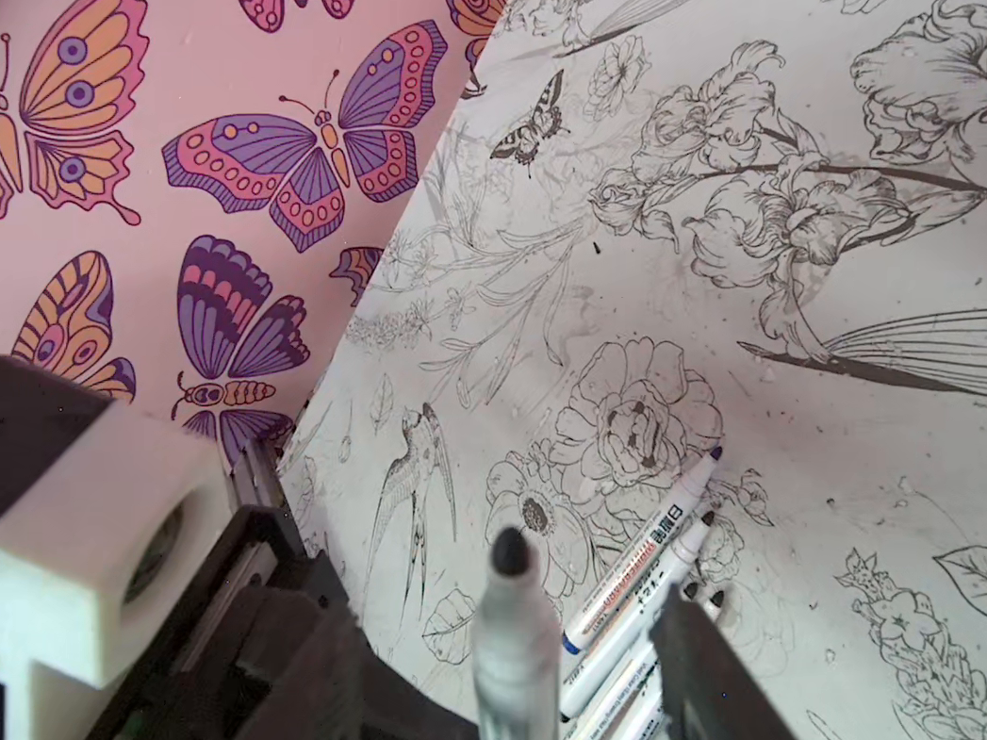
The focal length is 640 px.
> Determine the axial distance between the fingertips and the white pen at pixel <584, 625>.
153 mm
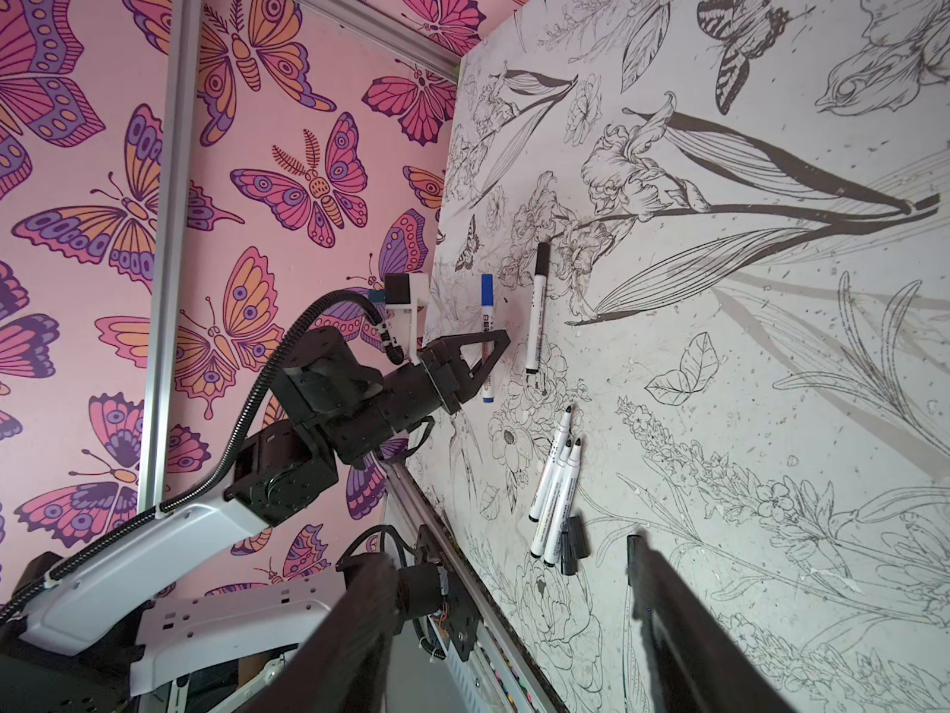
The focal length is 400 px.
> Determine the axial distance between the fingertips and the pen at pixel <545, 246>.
385 mm
